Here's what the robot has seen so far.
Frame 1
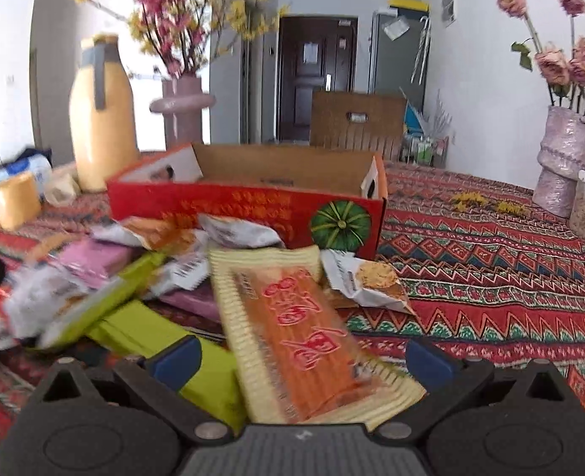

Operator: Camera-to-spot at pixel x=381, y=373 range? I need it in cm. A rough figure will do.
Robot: About 16 centimetres from the camera.
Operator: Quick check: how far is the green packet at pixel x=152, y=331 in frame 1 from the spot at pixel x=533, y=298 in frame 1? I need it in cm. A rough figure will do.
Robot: Looks like 35 centimetres.
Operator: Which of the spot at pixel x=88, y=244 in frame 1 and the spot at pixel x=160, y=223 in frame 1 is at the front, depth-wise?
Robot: The spot at pixel x=88, y=244 in frame 1, it seems.
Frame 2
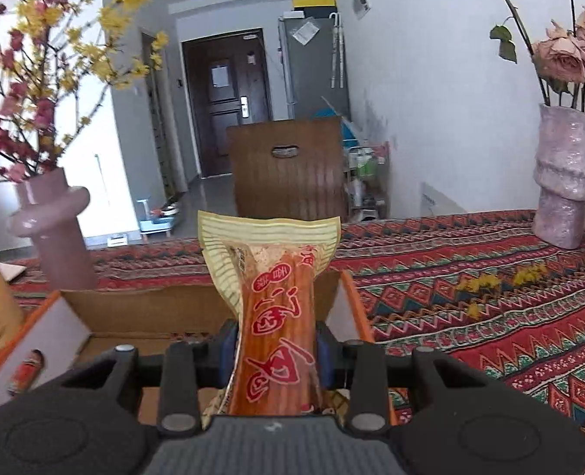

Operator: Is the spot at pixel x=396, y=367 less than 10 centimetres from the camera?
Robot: yes
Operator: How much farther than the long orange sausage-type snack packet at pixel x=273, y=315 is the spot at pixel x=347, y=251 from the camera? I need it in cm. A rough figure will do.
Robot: Close to 36 centimetres.
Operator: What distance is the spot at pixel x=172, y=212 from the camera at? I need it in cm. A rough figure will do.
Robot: The camera is 291 centimetres from the spot at pixel x=172, y=212.
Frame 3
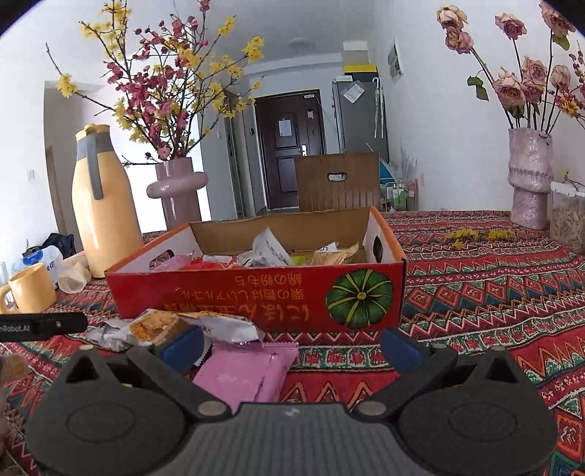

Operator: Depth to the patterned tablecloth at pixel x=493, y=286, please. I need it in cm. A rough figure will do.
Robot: 27 centimetres from the camera.
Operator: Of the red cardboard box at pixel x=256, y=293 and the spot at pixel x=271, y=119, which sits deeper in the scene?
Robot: The spot at pixel x=271, y=119 lies farther out.
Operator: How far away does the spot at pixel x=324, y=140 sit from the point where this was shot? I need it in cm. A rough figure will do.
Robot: Its depth is about 435 centimetres.
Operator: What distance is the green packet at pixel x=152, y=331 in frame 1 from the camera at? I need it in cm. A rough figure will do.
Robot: 18 centimetres or so.
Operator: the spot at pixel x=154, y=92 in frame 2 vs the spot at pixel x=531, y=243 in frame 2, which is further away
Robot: The spot at pixel x=154, y=92 in frame 2 is further.
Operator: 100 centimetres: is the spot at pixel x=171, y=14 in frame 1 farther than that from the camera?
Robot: no
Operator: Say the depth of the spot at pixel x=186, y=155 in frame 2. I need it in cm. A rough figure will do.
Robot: The spot at pixel x=186, y=155 in frame 2 sits about 392 centimetres away.
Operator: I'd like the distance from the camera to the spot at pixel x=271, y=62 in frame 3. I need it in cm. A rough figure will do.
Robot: Looks like 359 centimetres.
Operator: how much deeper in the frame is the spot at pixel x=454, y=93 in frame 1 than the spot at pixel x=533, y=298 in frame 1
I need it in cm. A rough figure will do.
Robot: Something like 148 centimetres.
